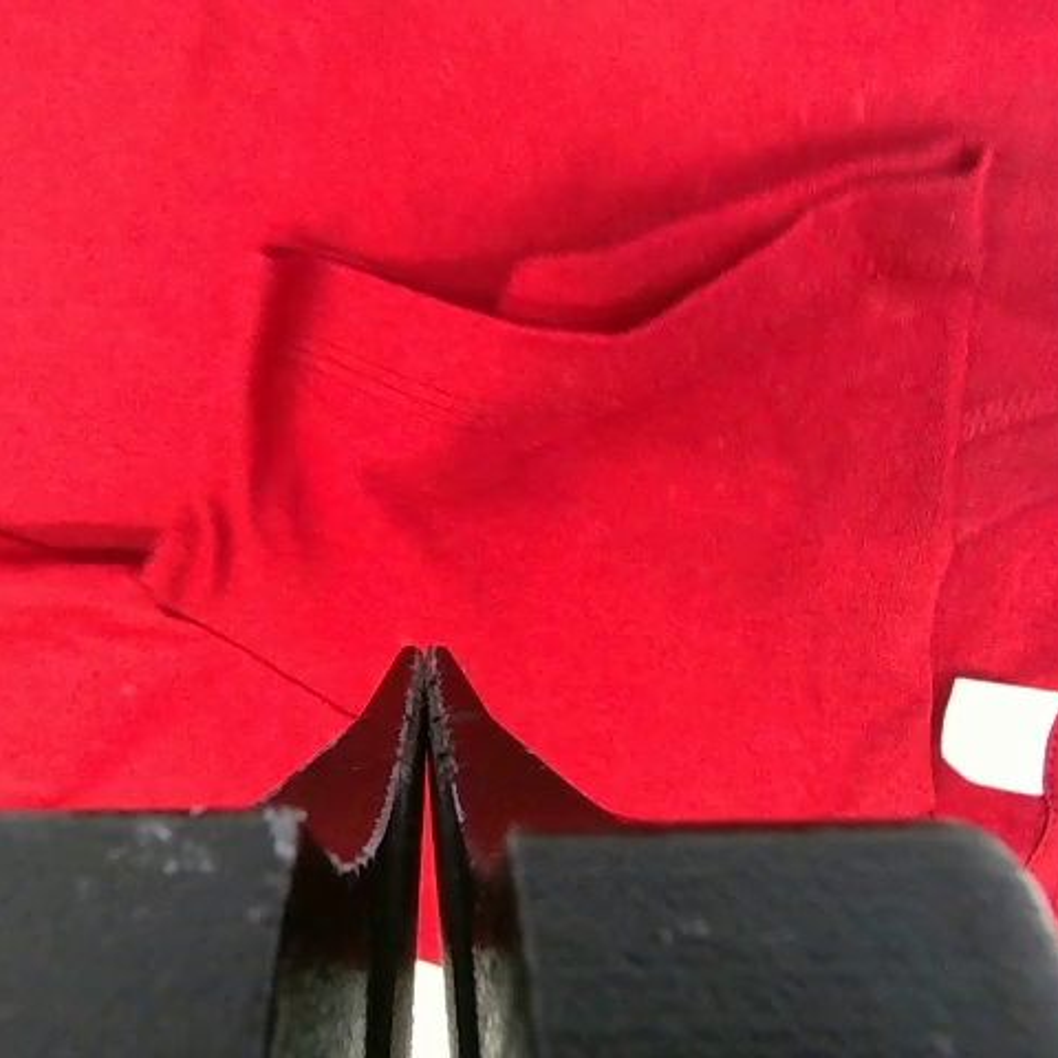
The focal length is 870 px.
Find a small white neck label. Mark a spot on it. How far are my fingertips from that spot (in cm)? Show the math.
Where the fingertips would meet: at (428, 647), depth ≈ 14.9 cm
Small white neck label: at (999, 726), depth ≈ 20.2 cm
Forward = object depth − fingertip depth = 20.2 − 14.9 = 5.3 cm
Right of the fingertips ≈ 13.4 cm
Down from the fingertips ≈ 2.5 cm
Distance = √(forward² + right² + down²) = √(5.3² + 13.4² + 2.5²) = 14.6 cm
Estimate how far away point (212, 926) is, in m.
0.031
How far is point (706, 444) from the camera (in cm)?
19.3
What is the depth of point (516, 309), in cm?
19.1
